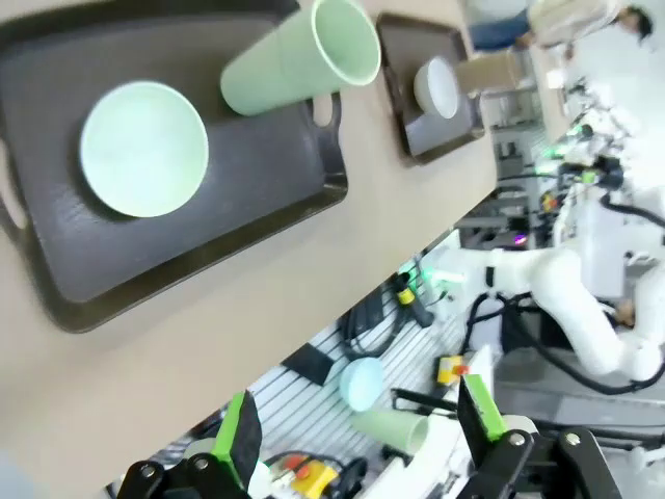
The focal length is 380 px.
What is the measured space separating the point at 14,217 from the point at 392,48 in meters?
0.629

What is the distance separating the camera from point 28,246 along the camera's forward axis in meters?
0.235

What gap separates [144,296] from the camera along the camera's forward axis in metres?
0.306

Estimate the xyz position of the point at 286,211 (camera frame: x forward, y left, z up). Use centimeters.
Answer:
(44.7, 5.5, 5.2)

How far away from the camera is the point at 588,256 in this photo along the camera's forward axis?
6.671 feet

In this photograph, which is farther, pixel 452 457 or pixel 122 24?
pixel 452 457

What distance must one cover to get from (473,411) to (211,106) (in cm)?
37.8

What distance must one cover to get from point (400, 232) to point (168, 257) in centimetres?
41.2

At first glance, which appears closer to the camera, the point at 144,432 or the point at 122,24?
the point at 122,24

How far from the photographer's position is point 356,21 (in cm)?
30.8

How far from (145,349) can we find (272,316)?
16.3cm

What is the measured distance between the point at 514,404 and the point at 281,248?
12.867 ft

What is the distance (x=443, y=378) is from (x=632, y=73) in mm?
4989

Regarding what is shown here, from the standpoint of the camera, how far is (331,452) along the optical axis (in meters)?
0.762

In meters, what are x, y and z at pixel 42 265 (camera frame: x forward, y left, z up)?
(0.251, 0.244, -0.009)

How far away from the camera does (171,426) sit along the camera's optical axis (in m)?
0.353

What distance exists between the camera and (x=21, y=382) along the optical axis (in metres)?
0.239

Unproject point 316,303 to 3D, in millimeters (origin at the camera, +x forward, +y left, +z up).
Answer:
(507, 21, -64)

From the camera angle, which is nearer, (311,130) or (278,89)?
(278,89)

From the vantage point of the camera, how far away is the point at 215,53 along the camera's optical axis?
366mm

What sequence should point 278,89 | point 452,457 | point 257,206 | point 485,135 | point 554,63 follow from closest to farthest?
point 278,89
point 257,206
point 485,135
point 452,457
point 554,63

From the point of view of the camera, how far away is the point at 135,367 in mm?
326

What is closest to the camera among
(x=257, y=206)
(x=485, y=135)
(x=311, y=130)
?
(x=257, y=206)
